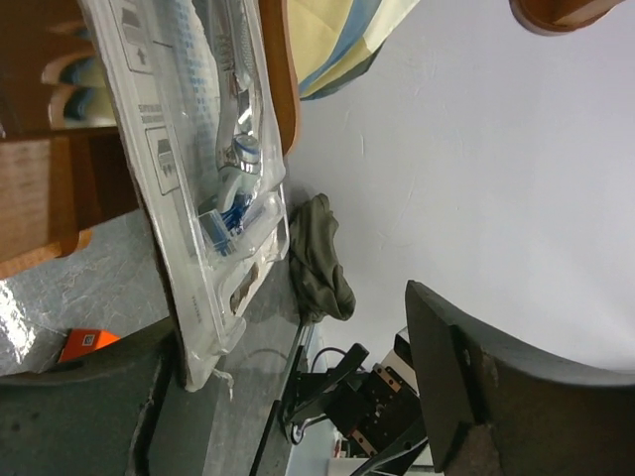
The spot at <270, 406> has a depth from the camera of 637 mm.
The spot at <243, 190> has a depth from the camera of 111 mm.
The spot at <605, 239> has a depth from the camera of 852 mm.
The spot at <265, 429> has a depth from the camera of 610 mm.
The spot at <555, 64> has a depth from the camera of 757 mm.
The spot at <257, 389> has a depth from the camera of 585 mm.
